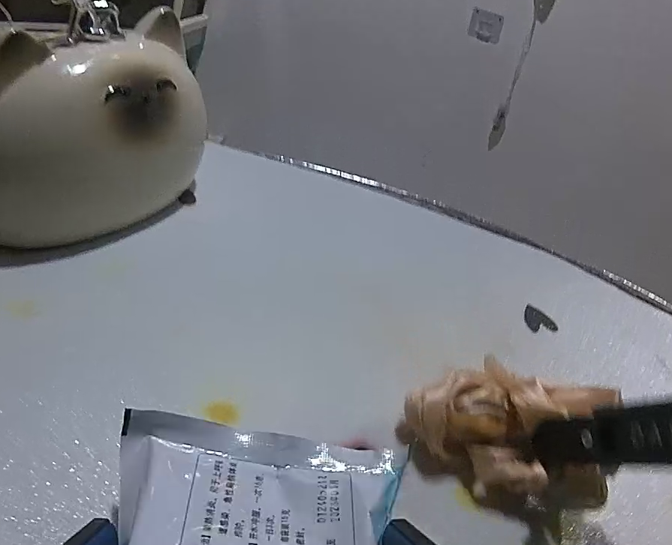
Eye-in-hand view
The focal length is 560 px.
Prompt: Tell me: the surface at column 128, row 312 or the surface at column 443, row 115, which is nearer the camera?
Response: The surface at column 128, row 312

Prompt: Tell me how far into the scene the surface at column 178, row 369 sits, measured from the camera. Answer in cm.
Response: 23 centimetres

Prompt: In terms of depth, which comes first from the camera: the surface at column 664, row 252 or the surface at column 122, row 275?
Response: The surface at column 122, row 275

